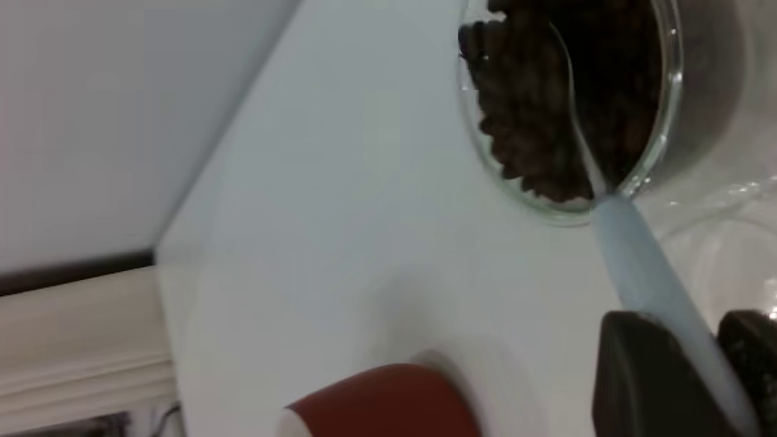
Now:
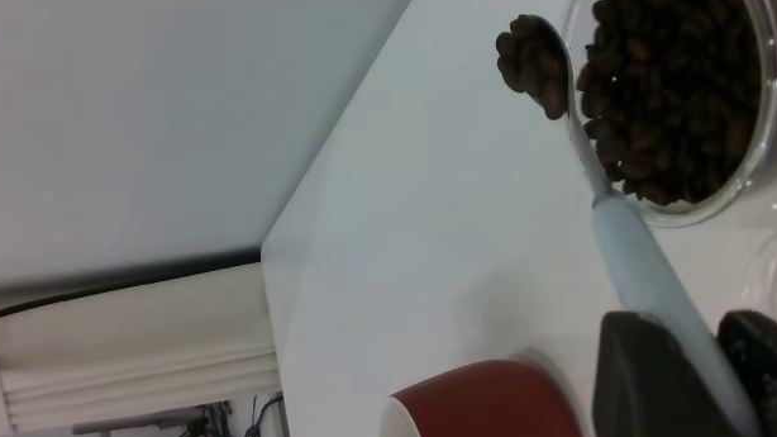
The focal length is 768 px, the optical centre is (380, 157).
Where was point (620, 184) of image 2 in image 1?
[517, 181]
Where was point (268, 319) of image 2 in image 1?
[164, 326]
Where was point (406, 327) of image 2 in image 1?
[306, 331]
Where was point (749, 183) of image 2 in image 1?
[648, 180]
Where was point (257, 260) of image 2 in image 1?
[151, 263]
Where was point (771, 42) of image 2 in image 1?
[673, 32]
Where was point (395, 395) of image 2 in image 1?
[290, 407]
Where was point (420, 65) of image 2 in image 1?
[319, 59]
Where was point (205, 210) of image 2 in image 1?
[93, 212]
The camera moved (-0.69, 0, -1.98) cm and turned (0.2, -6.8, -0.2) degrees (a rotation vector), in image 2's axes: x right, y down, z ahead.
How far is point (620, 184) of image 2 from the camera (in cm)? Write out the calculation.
Same point in image 1: (517, 181)
Lens distortion: small
With the camera's turn undone = (517, 181) rotated by (-0.2, 6.8, 0.2) degrees = (613, 185)
Shift in x = 613 - 620 = -7 px, too small to triangulate
Depth by eye ≈ 24.1 cm
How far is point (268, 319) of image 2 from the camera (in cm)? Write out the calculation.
Same point in image 1: (164, 326)
Lens distortion: small
With the camera's turn undone = (164, 326) rotated by (-0.2, 6.8, 0.2) degrees = (259, 324)
Shift in x = 259 - 268 = -9 px, too small to triangulate
Depth by eye ≈ 102.3 cm
